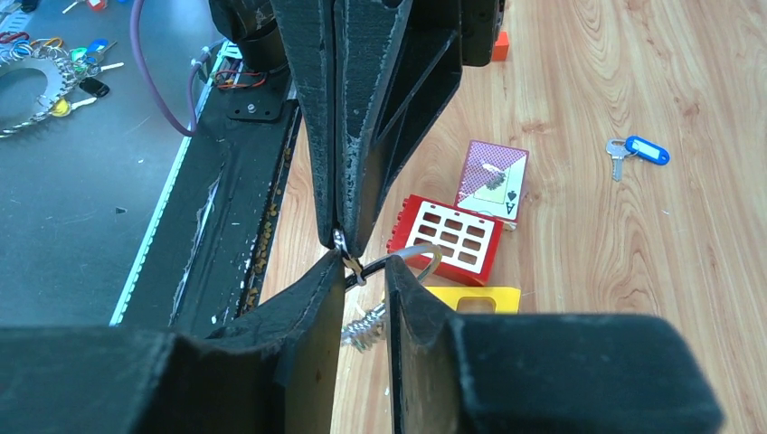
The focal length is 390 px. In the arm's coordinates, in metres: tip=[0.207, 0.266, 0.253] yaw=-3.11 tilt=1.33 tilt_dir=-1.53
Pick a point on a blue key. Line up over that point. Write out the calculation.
Blue key: pixel (640, 146)
Going straight down, the gripper lands at: (364, 261)
Error right in the picture ≈ 0.286 m
Error up in the picture ≈ 0.204 m
Picture right, in the arm's axes = (cos(yaw), sin(yaw)) = (cos(-3.11), sin(-3.11)) = (-1.000, -0.032)
Picture up, in the arm's axes = (-sin(yaw), cos(yaw)) = (0.032, -1.000)
Move = error right × picture right + error up × picture up = 0.286 × (-1.000, -0.032) + 0.204 × (0.032, -1.000) = (-0.279, -0.213) m
Goal = tip + move = (0.207, 0.266) + (-0.279, -0.213) = (-0.072, 0.053) m
Distance to move = √((-0.279)² + (-0.213)²) = 0.351 m
Already lined up (within 0.02 m)? 0.351 ≥ 0.02, so no
